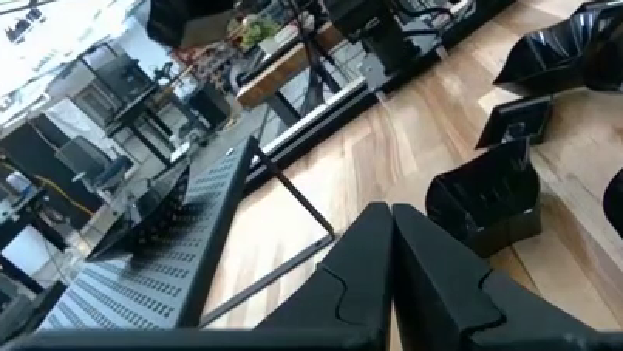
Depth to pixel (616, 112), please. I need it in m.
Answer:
about 0.367 m
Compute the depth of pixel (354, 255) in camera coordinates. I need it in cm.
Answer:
about 7.9 cm
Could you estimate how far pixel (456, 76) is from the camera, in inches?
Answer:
about 27.2 in
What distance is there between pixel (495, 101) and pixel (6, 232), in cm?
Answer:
about 377.5 cm
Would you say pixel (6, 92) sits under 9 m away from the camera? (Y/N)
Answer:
Y
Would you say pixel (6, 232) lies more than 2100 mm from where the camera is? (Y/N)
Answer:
Y
